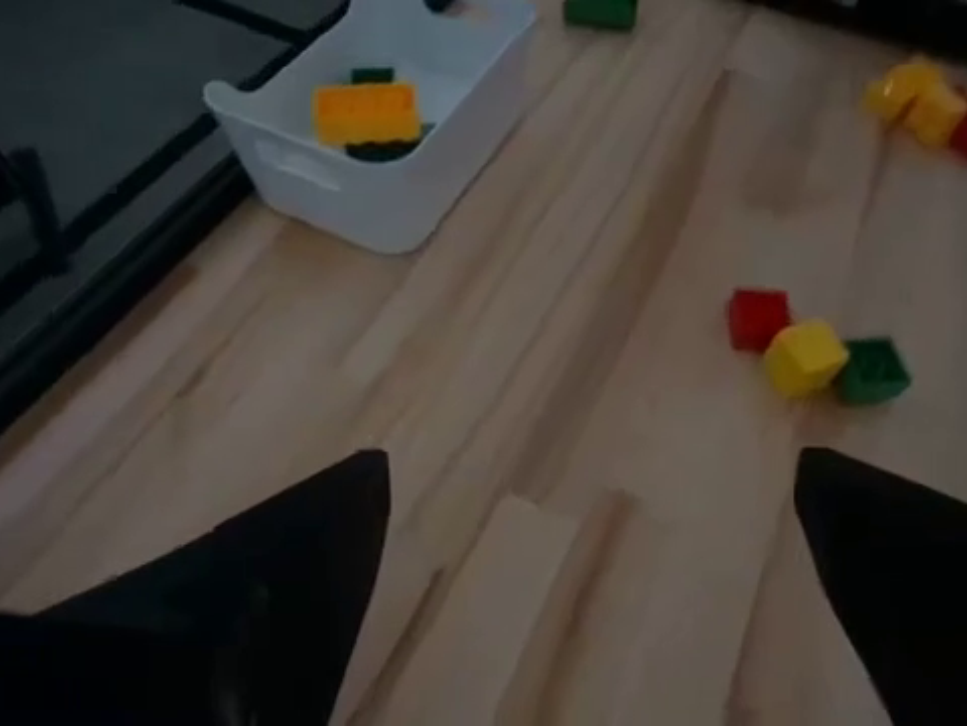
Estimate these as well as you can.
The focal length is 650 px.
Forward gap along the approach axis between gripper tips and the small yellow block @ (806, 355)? 9.7 inches
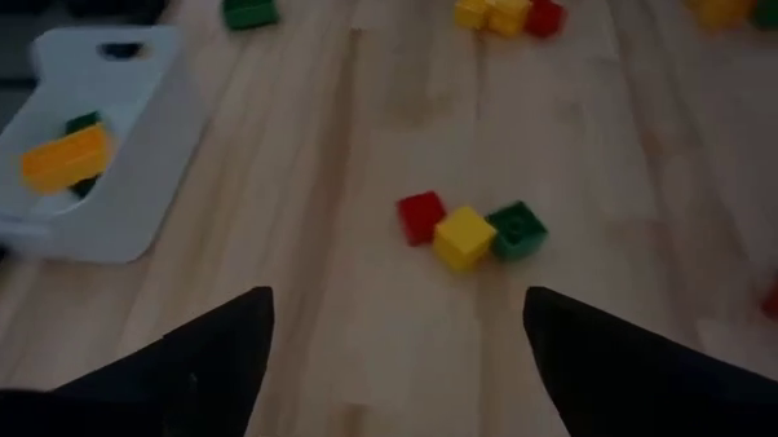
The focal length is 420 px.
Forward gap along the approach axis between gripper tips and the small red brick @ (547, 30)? 15.0 inches
